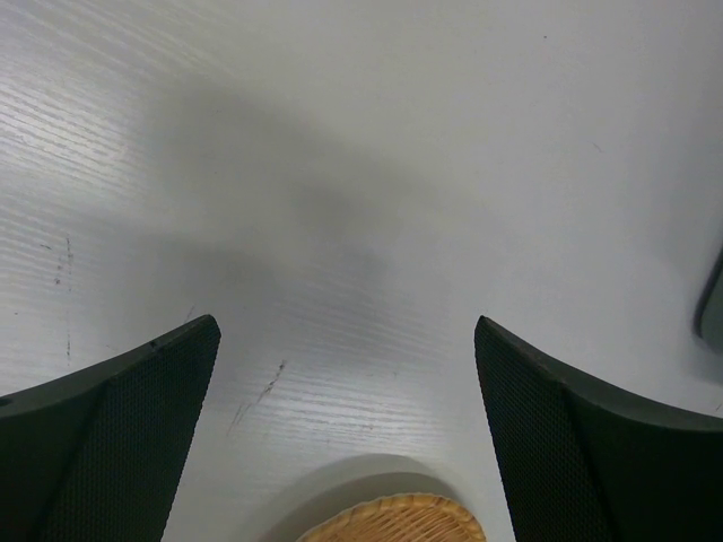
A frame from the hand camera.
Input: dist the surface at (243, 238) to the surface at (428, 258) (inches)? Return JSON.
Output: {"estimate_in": 3.9}
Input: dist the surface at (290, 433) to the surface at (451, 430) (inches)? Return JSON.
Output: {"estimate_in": 4.2}
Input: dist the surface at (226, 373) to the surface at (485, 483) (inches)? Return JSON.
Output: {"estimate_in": 8.0}
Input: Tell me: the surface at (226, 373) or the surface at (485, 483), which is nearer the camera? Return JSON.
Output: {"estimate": "surface at (226, 373)"}
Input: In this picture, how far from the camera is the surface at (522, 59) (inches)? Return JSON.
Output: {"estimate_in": 9.4}
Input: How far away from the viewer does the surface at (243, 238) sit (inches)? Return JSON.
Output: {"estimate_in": 8.0}
